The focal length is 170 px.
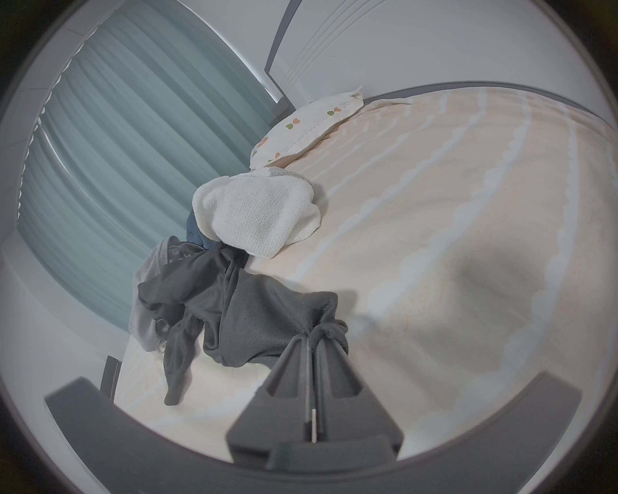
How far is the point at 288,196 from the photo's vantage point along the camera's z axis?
0.181 meters

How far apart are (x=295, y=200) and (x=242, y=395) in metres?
0.195

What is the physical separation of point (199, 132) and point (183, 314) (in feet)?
4.436

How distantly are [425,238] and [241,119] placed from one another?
1.481 m

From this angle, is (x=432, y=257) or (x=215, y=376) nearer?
(x=432, y=257)

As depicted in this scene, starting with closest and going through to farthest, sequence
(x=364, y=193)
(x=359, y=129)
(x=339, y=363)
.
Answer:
1. (x=339, y=363)
2. (x=364, y=193)
3. (x=359, y=129)

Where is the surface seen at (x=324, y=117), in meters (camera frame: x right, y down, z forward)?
(0.046, -0.375, 0.405)

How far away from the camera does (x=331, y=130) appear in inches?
16.41

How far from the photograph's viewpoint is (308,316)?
0.095 m

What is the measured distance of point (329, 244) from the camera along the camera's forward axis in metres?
0.155

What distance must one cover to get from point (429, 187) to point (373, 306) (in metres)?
0.116

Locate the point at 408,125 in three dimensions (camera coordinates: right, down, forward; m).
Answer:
(0.166, -0.202, 0.212)

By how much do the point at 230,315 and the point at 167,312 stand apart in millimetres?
205

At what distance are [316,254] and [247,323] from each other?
85 millimetres

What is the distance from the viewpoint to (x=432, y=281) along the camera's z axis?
3.28 inches

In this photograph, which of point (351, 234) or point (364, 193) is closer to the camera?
point (351, 234)

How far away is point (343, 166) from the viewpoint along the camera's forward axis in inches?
9.58

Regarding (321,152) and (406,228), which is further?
(321,152)

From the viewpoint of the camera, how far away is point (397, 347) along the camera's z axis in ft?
0.243

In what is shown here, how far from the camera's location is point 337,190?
0.206 m

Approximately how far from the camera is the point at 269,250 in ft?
0.622

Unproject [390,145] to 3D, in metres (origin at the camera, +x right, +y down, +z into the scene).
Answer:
(0.119, -0.147, 0.203)

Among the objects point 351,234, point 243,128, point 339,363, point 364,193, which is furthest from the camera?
point 243,128
